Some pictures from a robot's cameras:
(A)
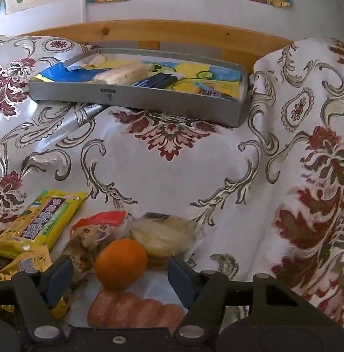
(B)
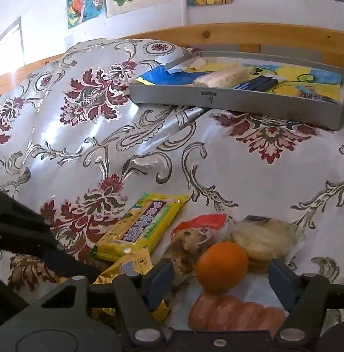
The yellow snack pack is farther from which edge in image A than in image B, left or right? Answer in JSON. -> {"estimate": "right"}
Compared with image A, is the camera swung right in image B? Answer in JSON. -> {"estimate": "no"}
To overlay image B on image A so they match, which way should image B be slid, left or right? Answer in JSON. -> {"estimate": "left"}
